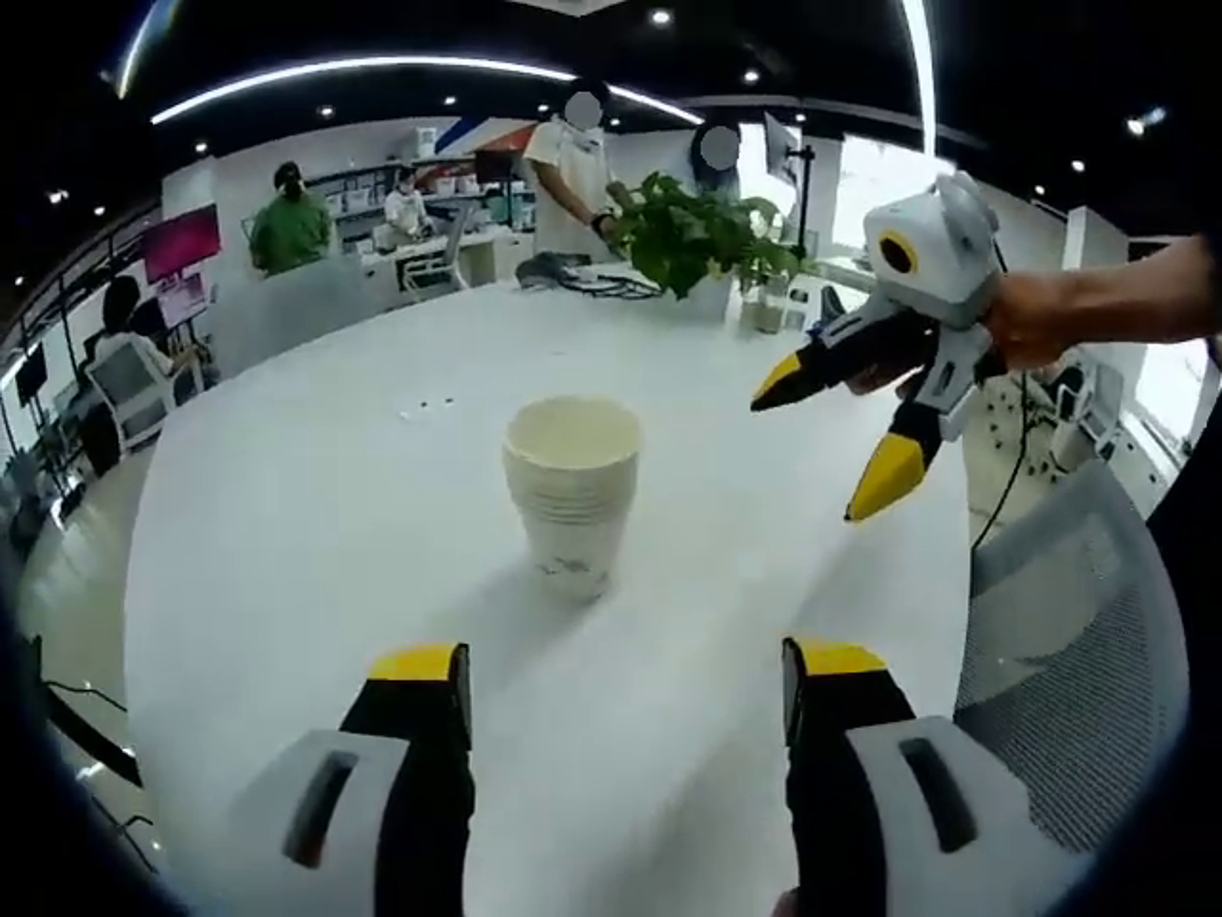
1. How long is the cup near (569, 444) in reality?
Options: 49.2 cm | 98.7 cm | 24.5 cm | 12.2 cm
12.2 cm
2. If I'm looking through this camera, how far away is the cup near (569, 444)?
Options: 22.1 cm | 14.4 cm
22.1 cm
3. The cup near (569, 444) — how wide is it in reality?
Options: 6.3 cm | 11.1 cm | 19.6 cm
6.3 cm
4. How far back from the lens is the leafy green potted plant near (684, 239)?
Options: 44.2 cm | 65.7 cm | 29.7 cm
65.7 cm
